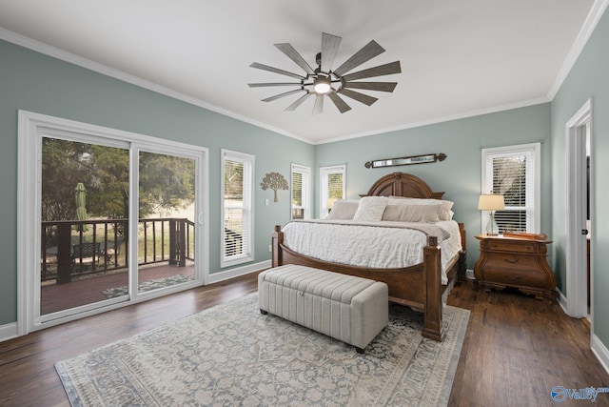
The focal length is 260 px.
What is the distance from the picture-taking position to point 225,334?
2402mm

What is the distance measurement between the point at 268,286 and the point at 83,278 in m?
2.19

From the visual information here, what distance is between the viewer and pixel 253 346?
218 cm

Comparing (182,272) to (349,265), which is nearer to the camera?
(349,265)

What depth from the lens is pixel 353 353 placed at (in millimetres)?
2070

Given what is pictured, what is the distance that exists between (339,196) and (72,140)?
452 centimetres

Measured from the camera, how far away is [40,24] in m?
2.20

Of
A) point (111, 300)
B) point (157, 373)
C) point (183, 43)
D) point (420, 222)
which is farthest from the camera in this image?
point (420, 222)

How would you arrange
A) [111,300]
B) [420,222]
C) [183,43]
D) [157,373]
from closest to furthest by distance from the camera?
[157,373]
[183,43]
[111,300]
[420,222]

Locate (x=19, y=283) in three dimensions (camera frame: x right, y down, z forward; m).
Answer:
(-2.60, 0.73, 2.39)

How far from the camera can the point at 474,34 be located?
232 centimetres

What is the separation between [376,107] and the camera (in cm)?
405

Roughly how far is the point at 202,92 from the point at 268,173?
72.9 inches

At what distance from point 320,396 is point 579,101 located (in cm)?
342

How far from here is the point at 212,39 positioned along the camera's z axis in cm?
241

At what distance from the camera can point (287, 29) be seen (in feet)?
7.41

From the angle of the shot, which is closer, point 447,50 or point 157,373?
point 157,373

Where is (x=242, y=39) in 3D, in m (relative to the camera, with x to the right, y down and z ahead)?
(-0.57, -1.51, 2.41)

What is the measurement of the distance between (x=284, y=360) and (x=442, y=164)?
408 centimetres

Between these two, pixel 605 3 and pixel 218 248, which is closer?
pixel 605 3

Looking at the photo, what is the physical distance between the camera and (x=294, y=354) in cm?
206

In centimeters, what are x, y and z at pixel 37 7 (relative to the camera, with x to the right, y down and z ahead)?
(-204, -150, 200)

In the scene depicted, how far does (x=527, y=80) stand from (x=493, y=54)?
3.24 ft
